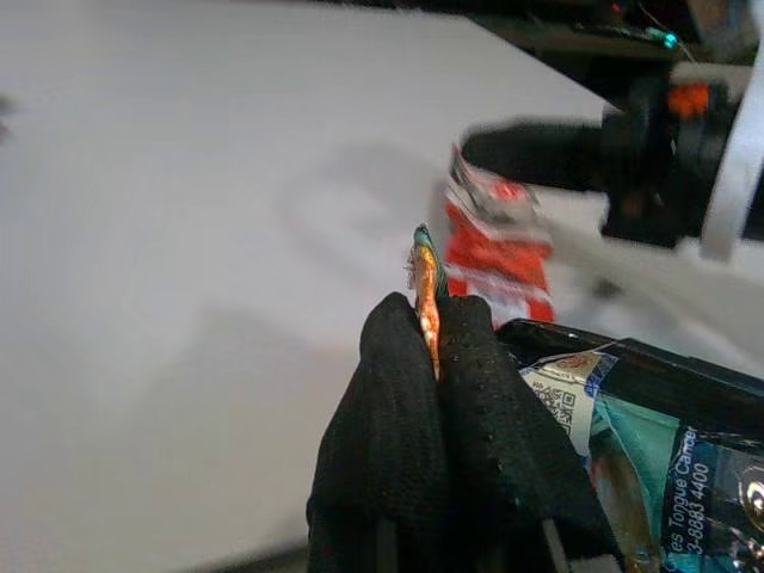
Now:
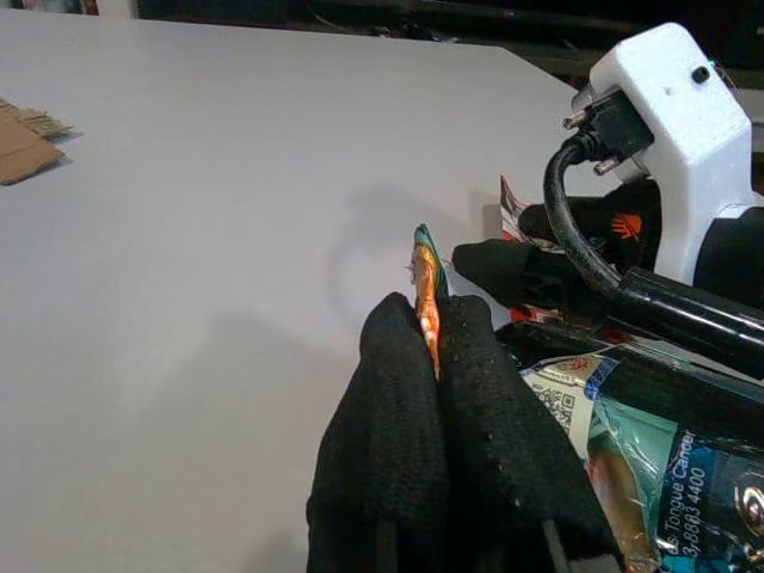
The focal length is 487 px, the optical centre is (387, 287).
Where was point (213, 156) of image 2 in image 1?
[175, 133]
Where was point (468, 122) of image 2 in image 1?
[436, 94]
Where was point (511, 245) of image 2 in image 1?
moved
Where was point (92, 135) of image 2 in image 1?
[44, 112]
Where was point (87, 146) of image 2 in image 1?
[40, 123]
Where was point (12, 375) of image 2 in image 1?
out of view
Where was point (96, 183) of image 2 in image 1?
[51, 161]
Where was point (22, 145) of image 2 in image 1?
out of view
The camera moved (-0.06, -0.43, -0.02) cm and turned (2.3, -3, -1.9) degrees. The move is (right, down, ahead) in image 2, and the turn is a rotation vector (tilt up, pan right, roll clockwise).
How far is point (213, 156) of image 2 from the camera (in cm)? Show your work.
Same point in image 1: (175, 133)
Lens distortion: small
Corrected for the turn = (175, 133) rotated by (-2.3, 3, 1.9) degrees = (212, 151)
Parallax in y = 151 − 156 = -5 px, too small to triangulate
Depth ≈ 32.8 cm
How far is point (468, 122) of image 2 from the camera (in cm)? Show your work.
Same point in image 1: (436, 94)
Lens distortion: small
Corrected for the turn = (436, 94) rotated by (-2.3, 3, 1.9) degrees = (467, 117)
Parallax in y = 117 − 122 = -5 px, too small to triangulate
Depth ≈ 45.6 cm
